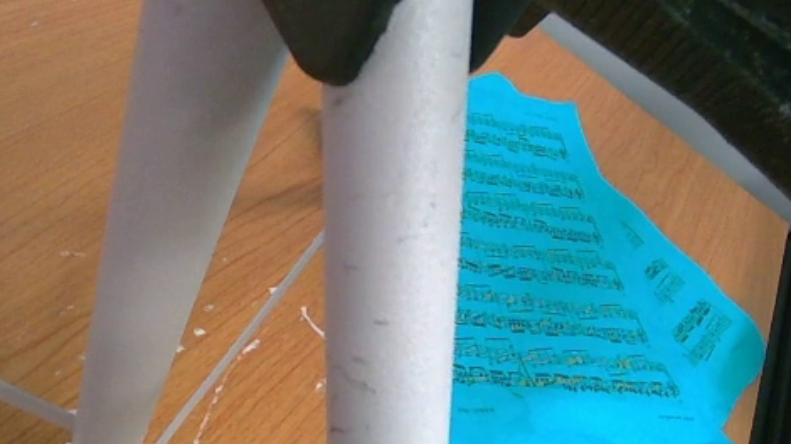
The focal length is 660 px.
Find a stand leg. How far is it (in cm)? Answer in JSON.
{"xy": [396, 123], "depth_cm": 5.5}
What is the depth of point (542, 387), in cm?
34.5
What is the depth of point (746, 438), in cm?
40.3
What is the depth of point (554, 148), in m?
0.50
